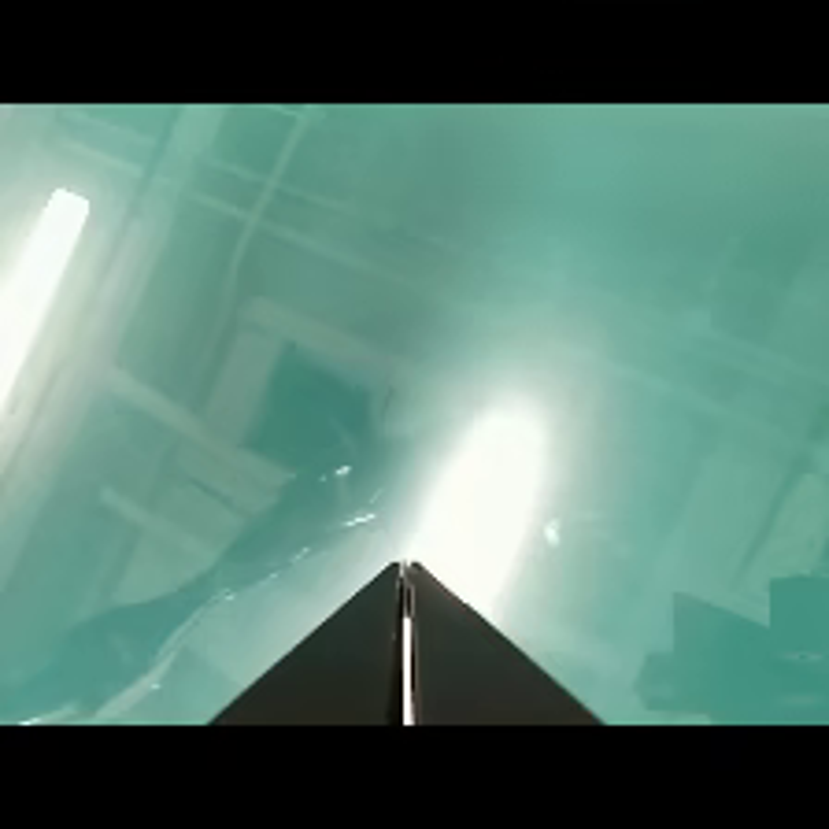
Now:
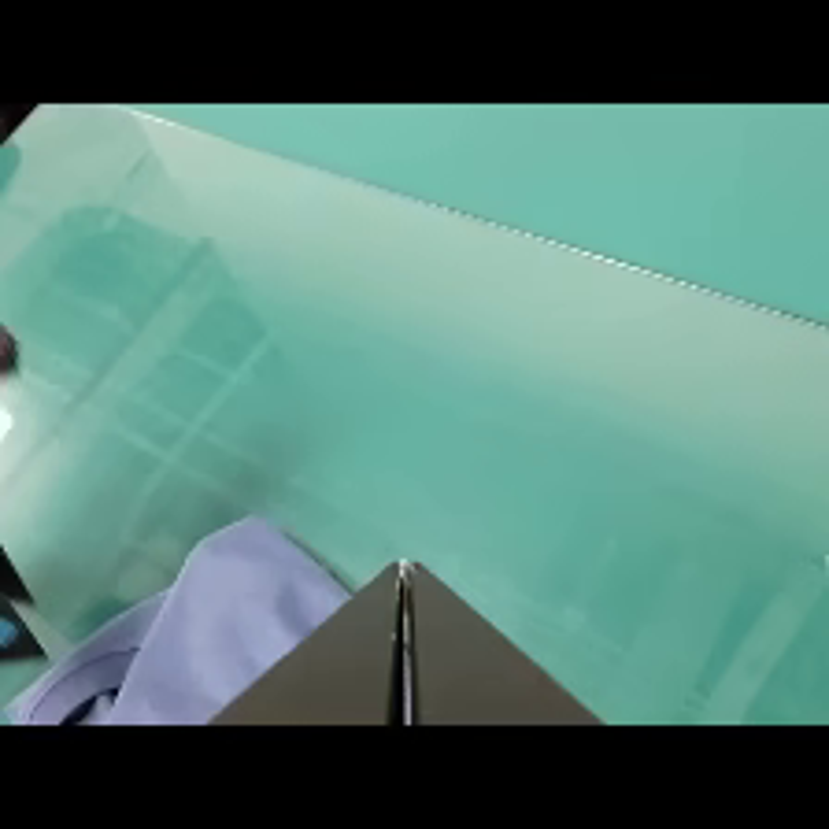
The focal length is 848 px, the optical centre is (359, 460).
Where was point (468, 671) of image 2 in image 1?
on the gripper
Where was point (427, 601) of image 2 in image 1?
on the gripper
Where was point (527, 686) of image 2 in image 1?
on the gripper
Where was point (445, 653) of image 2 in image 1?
on the gripper
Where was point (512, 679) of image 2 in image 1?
on the gripper
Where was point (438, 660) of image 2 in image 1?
on the gripper
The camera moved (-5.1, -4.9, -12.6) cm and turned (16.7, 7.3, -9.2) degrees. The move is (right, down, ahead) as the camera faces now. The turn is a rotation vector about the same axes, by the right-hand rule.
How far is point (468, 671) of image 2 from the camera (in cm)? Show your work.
Same point in image 1: it moves with the camera, so can't triangulate
Depth by eye ≈ 12.0 cm
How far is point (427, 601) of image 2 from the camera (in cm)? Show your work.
Same point in image 1: it moves with the camera, so can't triangulate
Depth by eye ≈ 14.8 cm
